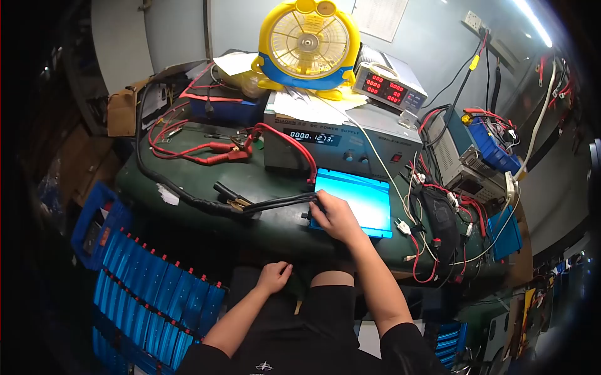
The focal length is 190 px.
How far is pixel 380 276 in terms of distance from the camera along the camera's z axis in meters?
0.345

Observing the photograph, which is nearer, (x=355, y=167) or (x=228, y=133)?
(x=355, y=167)

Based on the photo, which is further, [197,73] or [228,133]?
[197,73]

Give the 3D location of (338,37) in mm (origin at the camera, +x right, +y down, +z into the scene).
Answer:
(83, -433, 420)

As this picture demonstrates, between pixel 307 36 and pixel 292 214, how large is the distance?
17.86 inches

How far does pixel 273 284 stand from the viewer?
0.484m

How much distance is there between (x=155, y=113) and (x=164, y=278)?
0.764 metres

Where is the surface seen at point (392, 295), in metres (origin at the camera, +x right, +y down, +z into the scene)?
(0.171, 0.222, 0.325)

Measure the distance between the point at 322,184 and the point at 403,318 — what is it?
409 mm

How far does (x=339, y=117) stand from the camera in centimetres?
43.2

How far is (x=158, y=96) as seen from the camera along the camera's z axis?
64.0 centimetres

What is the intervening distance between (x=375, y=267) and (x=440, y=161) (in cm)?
68.4

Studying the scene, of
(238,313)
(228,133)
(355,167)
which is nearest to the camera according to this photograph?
(238,313)

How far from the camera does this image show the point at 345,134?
459 mm

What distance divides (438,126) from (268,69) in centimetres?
85.1

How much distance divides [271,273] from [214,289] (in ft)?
0.976

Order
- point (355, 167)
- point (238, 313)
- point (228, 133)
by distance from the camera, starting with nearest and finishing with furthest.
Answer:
point (238, 313) < point (355, 167) < point (228, 133)

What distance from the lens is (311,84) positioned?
17.12 inches

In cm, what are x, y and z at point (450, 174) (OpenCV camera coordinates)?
(60.4, -5.8, 66.2)

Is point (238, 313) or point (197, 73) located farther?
point (197, 73)

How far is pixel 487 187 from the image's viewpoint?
0.612 metres

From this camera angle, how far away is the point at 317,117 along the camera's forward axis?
41.5 centimetres

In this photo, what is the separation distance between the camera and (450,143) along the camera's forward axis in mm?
678
